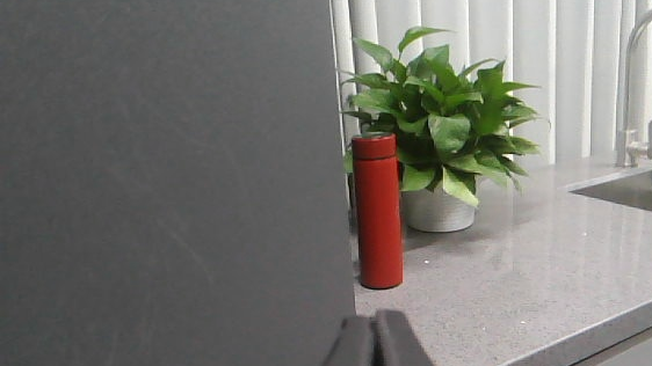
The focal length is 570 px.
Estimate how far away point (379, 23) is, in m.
1.152
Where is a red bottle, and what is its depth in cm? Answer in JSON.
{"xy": [377, 212], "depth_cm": 79.3}
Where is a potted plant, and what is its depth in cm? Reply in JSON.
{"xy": [435, 148], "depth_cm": 89.9}
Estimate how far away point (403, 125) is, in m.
0.943
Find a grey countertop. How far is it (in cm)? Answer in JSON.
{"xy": [558, 276], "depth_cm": 82.8}
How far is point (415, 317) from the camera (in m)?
0.729
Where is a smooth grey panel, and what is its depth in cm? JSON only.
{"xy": [163, 183], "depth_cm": 26.8}
